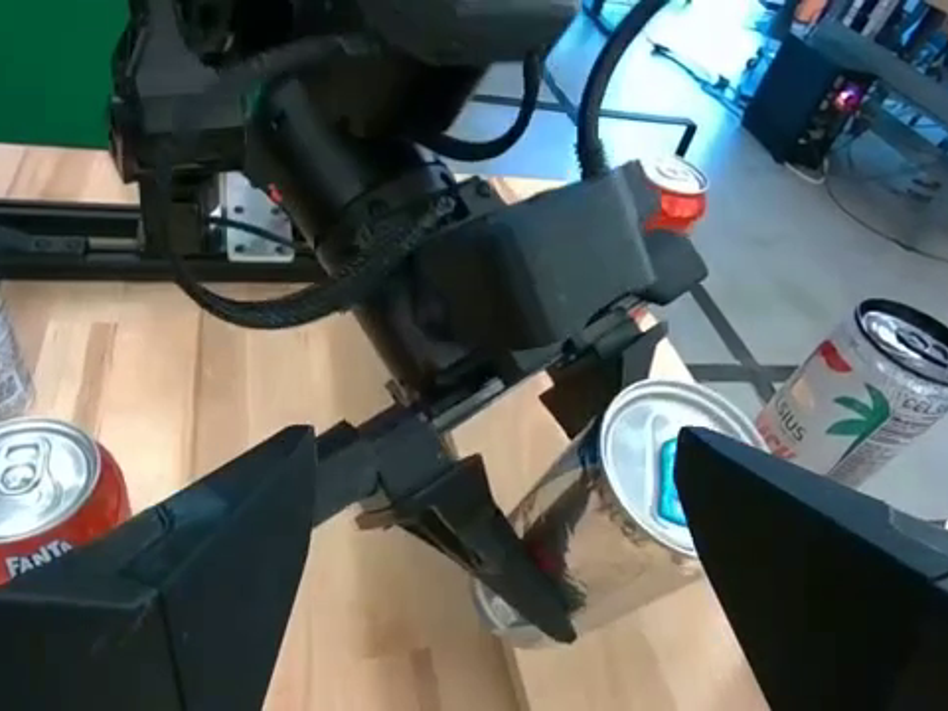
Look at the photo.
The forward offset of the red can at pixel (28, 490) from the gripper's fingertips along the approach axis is 0.101 metres.
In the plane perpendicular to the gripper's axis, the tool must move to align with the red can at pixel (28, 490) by 0.163 metres left and 0.073 metres down.
